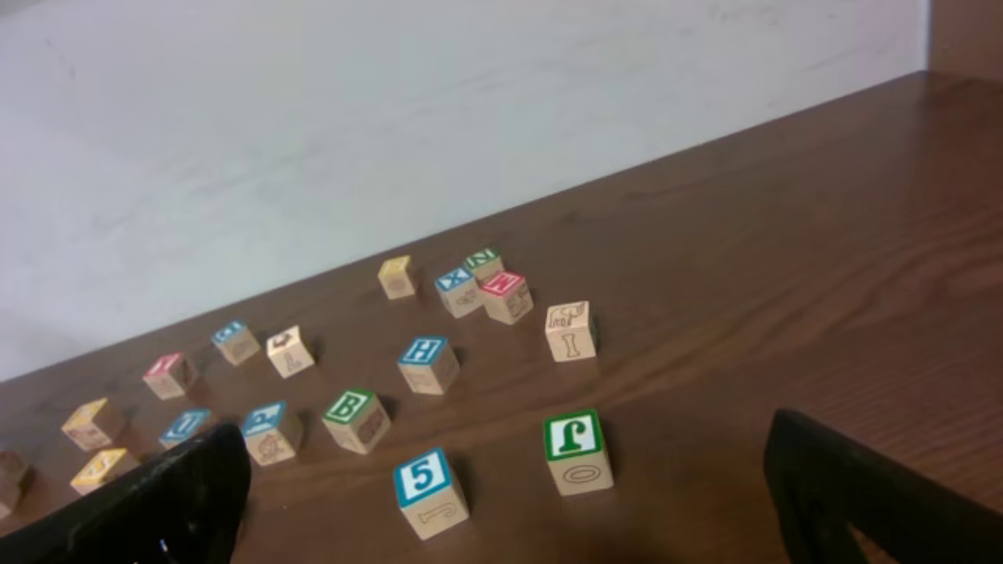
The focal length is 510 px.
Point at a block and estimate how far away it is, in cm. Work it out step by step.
Position in the image: (430, 494)
Edge pixels: (412, 461), (446, 528)
Size in pixels = √((446 − 412)² + (528 − 461)²) = 75 px
True size ≈ 4.0 cm
Distance from the camera = focal length × true size / size in pixels = 510 × 4.0 / 75 = 27.2 cm
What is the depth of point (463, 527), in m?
0.278
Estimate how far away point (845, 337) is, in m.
0.307
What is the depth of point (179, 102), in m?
0.530
